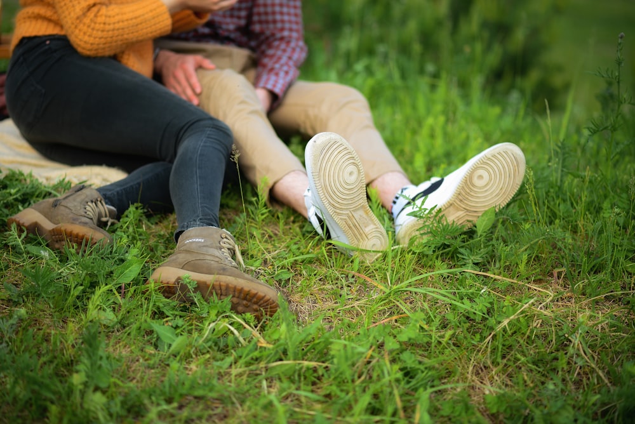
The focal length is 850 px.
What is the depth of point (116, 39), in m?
1.78
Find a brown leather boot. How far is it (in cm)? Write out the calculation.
Position in the image: (213, 272)
Opposite edges: (173, 253), (277, 304)
Size in the image = √((277 - 173)² + (304 - 253)²) = 116 px
Real size ≈ 20.0 cm
Distance = focal length × real size / size in the image = 850 × 20.0 / 116 = 146.6 cm
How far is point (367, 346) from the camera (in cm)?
140.3
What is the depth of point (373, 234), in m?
1.65
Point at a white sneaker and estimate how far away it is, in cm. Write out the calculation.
Position in the image: (462, 191)
Opposite edges: (395, 223), (524, 162)
Size in the image = √((524 - 395)² + (223 - 162)²) = 143 px
Real size ≈ 28.2 cm
Distance = focal length × real size / size in the image = 850 × 28.2 / 143 = 167.6 cm
